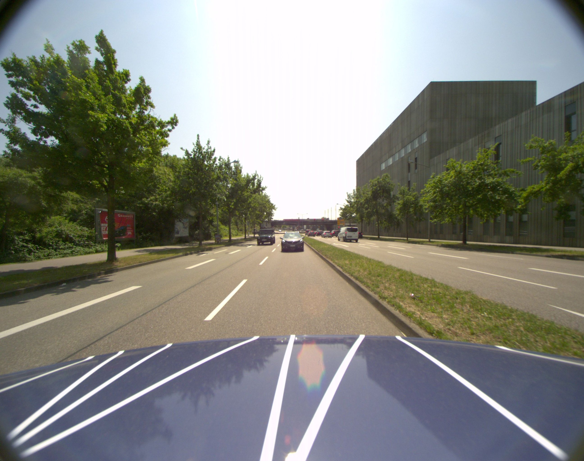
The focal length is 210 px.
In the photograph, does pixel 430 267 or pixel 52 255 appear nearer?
pixel 430 267

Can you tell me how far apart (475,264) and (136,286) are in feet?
47.6

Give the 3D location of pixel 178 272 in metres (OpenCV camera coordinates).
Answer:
(-5.00, 1.73, 8.94)

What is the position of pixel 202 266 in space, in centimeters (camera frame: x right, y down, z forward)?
(-451, 169, 1024)

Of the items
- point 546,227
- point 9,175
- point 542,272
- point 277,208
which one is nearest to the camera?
point 542,272

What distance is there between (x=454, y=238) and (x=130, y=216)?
135 feet

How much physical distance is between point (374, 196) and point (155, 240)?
3485 cm

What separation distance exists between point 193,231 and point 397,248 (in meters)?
34.2

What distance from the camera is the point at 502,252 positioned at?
1516 centimetres

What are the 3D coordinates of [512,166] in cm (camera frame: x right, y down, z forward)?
(2371, -720, 2221)

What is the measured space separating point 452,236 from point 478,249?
1557cm

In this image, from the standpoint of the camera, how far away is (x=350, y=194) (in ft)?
168

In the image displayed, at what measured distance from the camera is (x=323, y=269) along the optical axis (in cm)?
863

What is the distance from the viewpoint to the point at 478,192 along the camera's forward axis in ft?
58.2

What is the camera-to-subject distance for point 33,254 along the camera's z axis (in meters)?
13.6

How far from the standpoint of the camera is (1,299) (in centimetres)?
533

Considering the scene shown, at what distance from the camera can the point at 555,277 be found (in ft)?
23.8

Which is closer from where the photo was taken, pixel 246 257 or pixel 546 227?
pixel 246 257

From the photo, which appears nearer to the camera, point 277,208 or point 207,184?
point 207,184

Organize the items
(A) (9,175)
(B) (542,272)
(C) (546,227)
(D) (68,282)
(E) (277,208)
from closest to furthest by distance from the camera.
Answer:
1. (D) (68,282)
2. (B) (542,272)
3. (A) (9,175)
4. (C) (546,227)
5. (E) (277,208)

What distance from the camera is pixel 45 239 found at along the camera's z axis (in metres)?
14.3

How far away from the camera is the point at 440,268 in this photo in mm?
8598

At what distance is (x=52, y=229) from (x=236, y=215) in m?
21.9
